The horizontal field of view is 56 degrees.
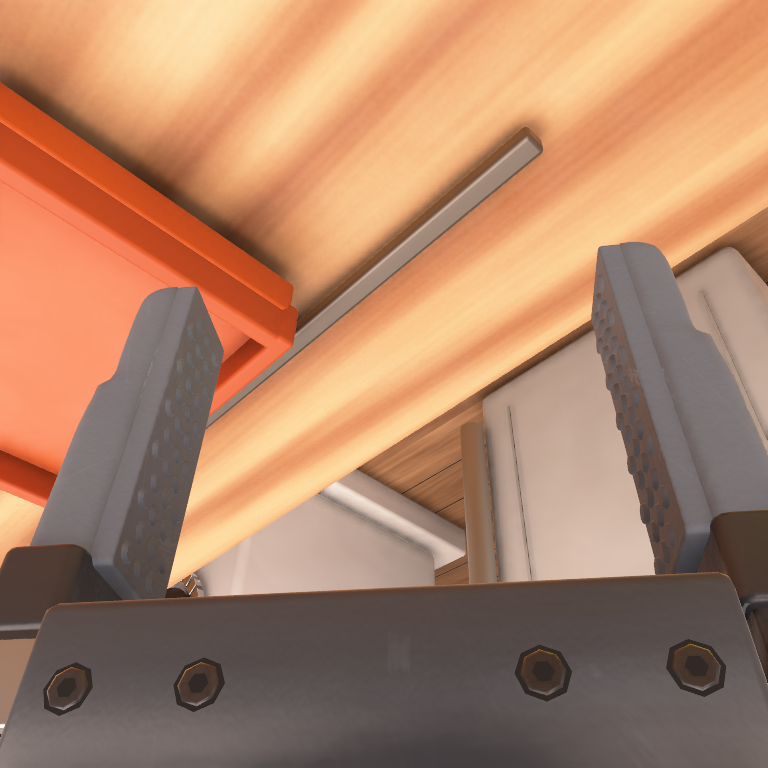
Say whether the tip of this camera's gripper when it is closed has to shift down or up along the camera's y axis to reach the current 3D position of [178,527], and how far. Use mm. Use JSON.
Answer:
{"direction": "down", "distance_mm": 37}

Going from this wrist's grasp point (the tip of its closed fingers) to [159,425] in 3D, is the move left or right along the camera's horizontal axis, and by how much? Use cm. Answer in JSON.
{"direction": "left", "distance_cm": 3.6}

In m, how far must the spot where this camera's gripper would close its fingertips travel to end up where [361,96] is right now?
0.145

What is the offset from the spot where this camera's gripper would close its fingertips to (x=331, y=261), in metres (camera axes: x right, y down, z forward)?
(-0.024, -0.036, 0.170)

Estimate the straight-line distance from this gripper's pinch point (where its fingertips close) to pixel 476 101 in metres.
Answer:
0.147

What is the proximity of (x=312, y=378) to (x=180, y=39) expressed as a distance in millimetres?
163

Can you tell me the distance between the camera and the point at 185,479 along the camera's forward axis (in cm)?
11.5

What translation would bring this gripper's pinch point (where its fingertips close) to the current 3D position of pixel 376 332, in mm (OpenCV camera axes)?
(-6, -9, 198)

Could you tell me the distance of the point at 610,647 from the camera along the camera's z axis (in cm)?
6.4

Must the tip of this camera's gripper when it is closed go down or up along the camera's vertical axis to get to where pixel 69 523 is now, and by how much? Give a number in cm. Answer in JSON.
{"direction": "down", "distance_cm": 3.3}

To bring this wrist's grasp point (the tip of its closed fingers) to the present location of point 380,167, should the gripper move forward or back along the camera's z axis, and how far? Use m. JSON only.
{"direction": "forward", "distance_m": 0.137}

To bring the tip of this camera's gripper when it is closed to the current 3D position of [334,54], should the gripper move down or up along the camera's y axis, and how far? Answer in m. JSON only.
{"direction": "up", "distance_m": 0.094}

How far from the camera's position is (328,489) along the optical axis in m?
1.750

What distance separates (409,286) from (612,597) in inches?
9.80

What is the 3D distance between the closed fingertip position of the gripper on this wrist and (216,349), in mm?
35

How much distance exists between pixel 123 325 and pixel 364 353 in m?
0.108

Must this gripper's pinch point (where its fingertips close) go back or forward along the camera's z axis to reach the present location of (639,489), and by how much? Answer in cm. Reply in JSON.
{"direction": "back", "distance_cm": 2.8}

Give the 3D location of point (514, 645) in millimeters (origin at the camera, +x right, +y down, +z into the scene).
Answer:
(12, 24, 65)

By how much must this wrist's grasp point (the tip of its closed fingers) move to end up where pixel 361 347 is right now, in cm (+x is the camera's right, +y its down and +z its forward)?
(-1.3, -0.2, 20.5)

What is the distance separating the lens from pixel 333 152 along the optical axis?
0.263 meters
